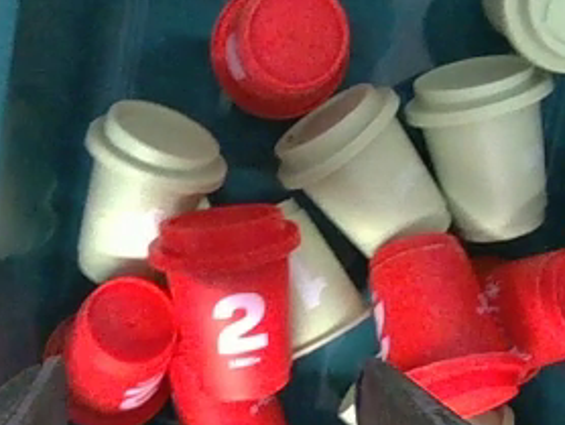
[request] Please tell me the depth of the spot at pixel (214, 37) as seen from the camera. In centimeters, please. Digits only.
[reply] 21.8
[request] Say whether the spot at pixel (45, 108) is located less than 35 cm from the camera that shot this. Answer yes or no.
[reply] Yes
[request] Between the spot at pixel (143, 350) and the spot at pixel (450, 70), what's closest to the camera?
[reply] spot at pixel (143, 350)
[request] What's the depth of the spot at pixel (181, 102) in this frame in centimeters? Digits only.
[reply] 22.8
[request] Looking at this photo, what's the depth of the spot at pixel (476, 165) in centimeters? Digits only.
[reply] 20.9
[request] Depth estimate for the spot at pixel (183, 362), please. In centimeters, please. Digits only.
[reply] 20.8
